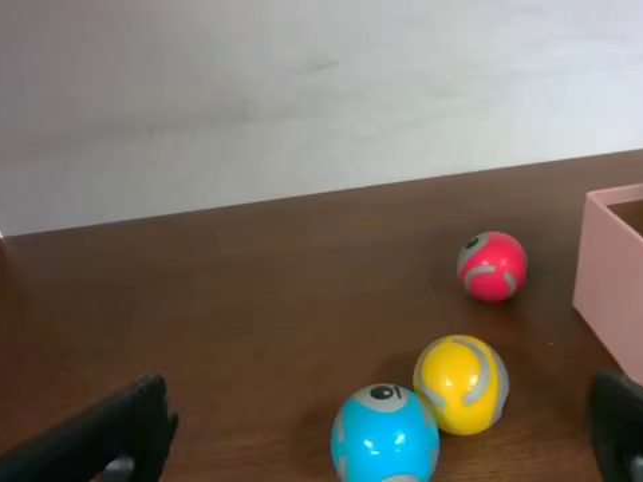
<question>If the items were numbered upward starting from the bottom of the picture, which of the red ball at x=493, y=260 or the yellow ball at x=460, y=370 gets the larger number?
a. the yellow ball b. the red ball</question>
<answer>b. the red ball</answer>
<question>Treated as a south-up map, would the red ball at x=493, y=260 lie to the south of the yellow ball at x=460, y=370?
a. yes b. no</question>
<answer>a. yes</answer>
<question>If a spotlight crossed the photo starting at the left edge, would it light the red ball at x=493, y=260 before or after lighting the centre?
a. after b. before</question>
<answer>a. after</answer>
